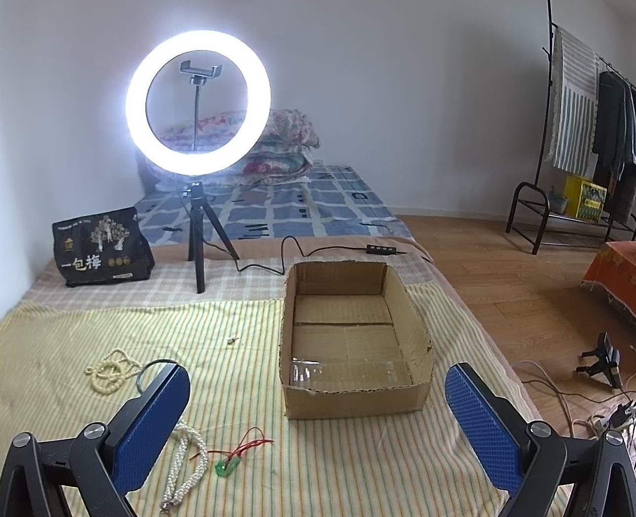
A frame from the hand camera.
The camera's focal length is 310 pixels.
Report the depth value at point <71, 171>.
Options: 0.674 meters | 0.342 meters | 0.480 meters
0.674 meters
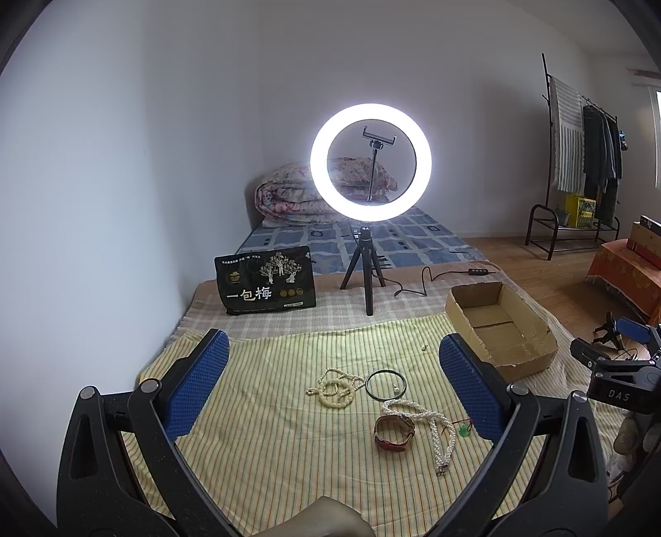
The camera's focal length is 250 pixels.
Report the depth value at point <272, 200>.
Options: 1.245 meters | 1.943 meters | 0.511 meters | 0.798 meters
1.245 meters
